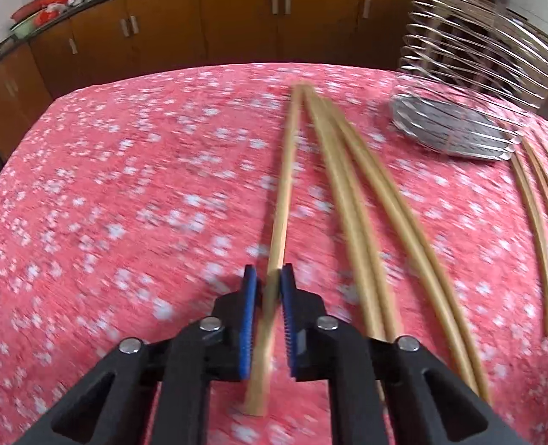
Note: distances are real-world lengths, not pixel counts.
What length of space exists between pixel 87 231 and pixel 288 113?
0.586 ft

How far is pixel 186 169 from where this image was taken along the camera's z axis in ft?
0.559

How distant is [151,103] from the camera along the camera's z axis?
0.222m

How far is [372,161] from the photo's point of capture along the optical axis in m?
0.170

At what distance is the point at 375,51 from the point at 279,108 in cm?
126.0

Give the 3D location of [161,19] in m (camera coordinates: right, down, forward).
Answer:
(-0.529, -0.947, 0.876)

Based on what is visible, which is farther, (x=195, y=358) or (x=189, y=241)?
(x=189, y=241)

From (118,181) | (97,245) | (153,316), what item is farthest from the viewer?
(118,181)

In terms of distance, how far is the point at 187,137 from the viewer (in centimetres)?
18.9

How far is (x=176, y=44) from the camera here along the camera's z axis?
1.005m

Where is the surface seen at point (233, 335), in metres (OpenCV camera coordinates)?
(-0.013, 0.036, 0.077)

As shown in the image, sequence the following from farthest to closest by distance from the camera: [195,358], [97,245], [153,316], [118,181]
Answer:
[118,181], [97,245], [153,316], [195,358]

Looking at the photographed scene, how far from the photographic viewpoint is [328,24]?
3.131 feet

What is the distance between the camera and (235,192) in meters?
0.159

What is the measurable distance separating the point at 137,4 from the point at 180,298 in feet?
4.488

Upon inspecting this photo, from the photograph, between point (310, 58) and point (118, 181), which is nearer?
point (118, 181)

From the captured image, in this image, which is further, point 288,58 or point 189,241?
point 288,58

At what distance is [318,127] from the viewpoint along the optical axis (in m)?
0.187

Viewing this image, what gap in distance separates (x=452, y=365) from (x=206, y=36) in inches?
54.14

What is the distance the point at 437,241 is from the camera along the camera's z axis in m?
0.139

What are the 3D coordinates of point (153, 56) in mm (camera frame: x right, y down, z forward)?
(-619, -842, 1044)

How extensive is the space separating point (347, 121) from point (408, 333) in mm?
160

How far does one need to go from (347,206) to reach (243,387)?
0.361 feet
